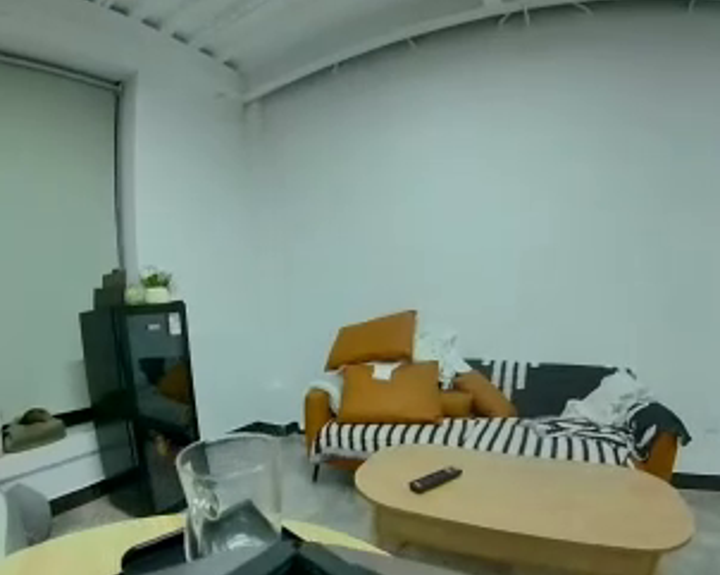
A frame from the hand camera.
How far into the scene is the spot at (x=520, y=356), counting from the camera? (in feet) Digits only. 6.6
Given the spot at (x=301, y=144) and the spot at (x=10, y=227), return the one farther from the camera. spot at (x=301, y=144)
Relative to the camera, is the spot at (x=34, y=251) farther off than the spot at (x=377, y=294)? Return a boolean. False
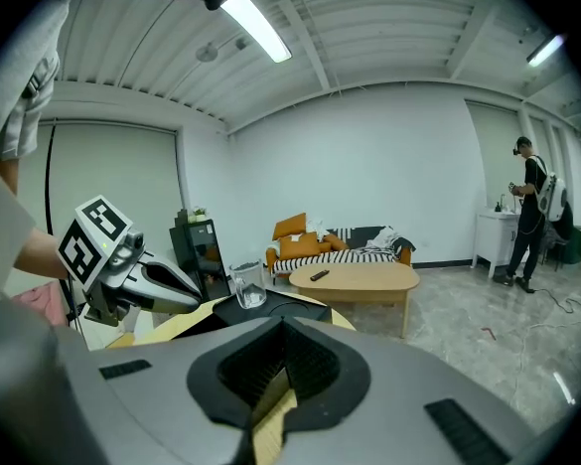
How far into the scene is the spot at (x=266, y=193), counting from the camera? (in feet) Digits only. 8.4
Given the spot at (x=380, y=157) and the spot at (x=267, y=224), return the one farther from the camera. spot at (x=267, y=224)
Relative to the camera, is the spot at (x=164, y=189) farther off than the spot at (x=244, y=120)? Return a boolean. False
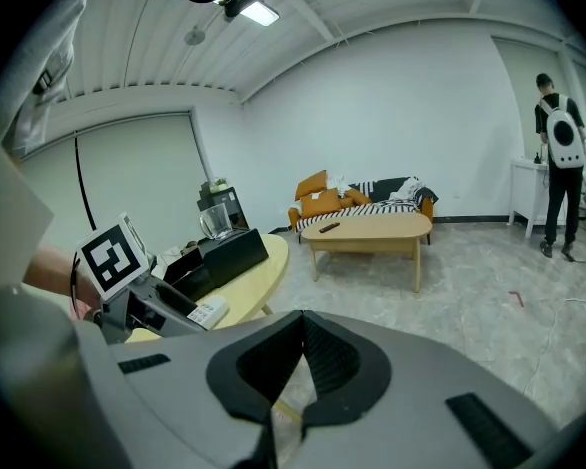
How far into the scene is the spot at (x=231, y=316), counting from the camera? (in feet) Digits only. 0.7
Given the spot at (x=302, y=295) and the spot at (x=310, y=184), return the one farther from the camera. spot at (x=310, y=184)
Relative to the camera, is the spot at (x=335, y=125) farther off than the spot at (x=390, y=283)? Return a boolean. True
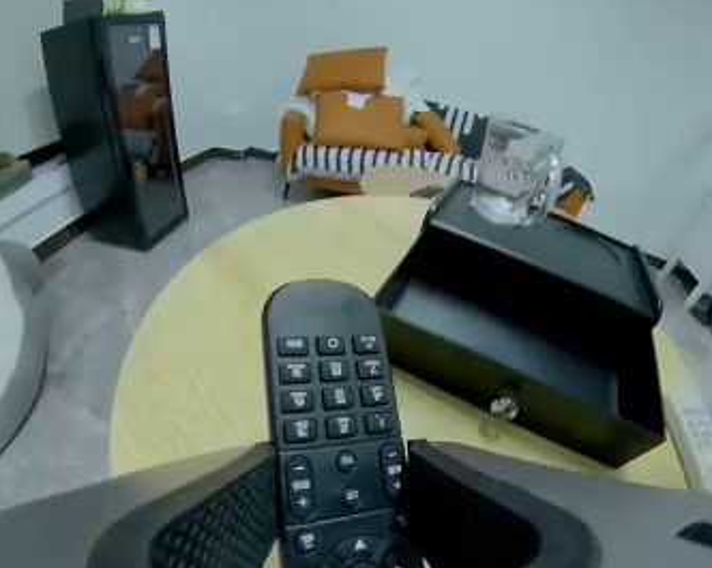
How far into the scene is the spot at (x=496, y=247), counting from the camera? (in feet) Digits only. 0.9
